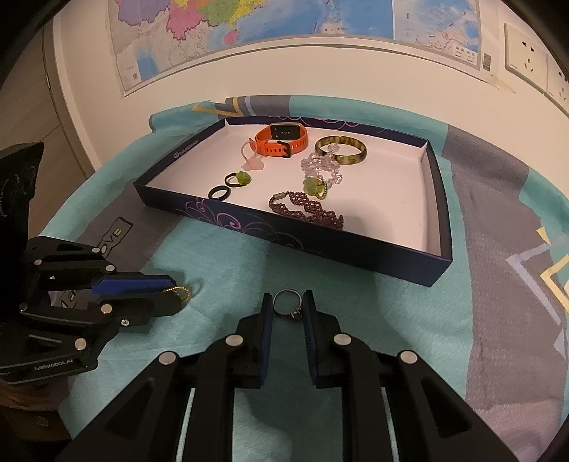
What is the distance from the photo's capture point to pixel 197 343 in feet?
0.382

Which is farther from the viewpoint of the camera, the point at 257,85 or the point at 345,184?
the point at 257,85

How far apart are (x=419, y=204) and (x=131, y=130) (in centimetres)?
88.9

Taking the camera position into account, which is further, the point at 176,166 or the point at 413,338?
the point at 176,166

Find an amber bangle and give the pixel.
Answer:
(341, 151)

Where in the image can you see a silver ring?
[288,302]

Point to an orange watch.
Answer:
(282,137)

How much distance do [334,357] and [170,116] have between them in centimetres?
59.5

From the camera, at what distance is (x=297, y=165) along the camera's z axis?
8.80 inches

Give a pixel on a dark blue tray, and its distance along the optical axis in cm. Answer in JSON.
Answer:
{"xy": [437, 227], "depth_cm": 13.5}

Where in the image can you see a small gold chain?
(183, 293)

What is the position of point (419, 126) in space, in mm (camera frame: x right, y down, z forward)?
(195, -173, 238)

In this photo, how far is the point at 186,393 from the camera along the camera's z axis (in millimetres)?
63

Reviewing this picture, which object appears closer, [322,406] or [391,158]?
[322,406]

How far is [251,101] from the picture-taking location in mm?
332

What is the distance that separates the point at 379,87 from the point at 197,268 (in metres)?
0.338

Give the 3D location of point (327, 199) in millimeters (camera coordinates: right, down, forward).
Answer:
(36, -40, 185)

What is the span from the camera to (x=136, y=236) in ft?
0.607

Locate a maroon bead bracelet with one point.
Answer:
[305,210]

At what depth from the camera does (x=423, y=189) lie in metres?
0.186

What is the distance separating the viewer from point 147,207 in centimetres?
21.4

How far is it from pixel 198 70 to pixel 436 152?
48.5 centimetres

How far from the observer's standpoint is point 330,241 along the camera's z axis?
132mm
